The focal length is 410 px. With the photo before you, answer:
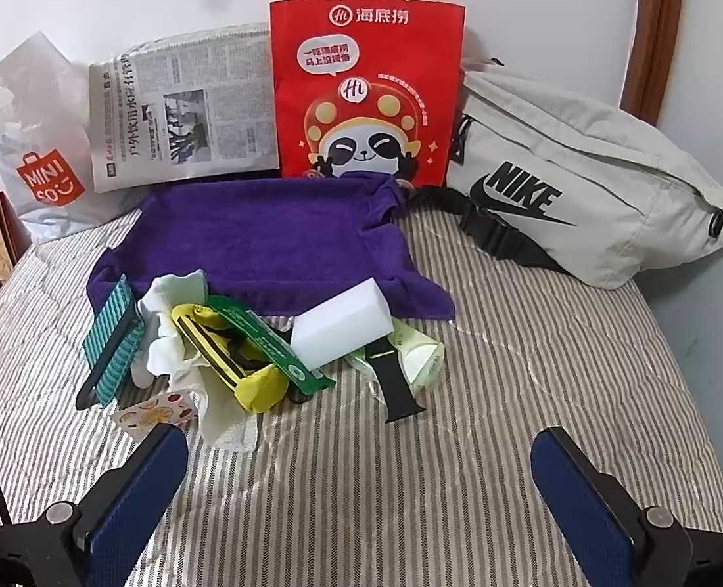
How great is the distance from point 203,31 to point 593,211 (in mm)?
545

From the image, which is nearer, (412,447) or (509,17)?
(412,447)

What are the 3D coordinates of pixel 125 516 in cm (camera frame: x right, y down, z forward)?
(-5.2, 4.8, 6.7)

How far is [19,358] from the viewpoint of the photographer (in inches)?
13.61

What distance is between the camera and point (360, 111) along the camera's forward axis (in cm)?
47.2

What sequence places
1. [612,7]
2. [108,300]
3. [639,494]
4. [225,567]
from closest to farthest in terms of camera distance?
[225,567], [639,494], [108,300], [612,7]

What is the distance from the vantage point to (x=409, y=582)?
221mm

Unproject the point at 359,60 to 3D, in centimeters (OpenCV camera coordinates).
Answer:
(-0.2, -28.2, 43.1)

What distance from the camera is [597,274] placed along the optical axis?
0.421 meters

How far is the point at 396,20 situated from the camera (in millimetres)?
394

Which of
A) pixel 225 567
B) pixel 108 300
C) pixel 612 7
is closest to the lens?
pixel 225 567

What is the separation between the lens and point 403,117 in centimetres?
47.3

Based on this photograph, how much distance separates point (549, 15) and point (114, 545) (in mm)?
706

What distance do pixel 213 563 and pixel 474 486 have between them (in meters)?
0.202

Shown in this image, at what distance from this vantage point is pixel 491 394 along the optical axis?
13.11 inches

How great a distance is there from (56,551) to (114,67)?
58.2cm

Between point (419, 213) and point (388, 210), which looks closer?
point (388, 210)

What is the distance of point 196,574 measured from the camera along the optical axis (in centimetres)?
21.7

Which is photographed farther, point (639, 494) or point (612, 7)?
point (612, 7)

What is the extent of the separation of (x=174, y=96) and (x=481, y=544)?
1.950 ft

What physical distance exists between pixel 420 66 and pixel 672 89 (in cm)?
42.6

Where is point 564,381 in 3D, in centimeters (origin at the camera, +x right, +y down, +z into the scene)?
(19.2, 8.2, 34.0)

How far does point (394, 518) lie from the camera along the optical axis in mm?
255
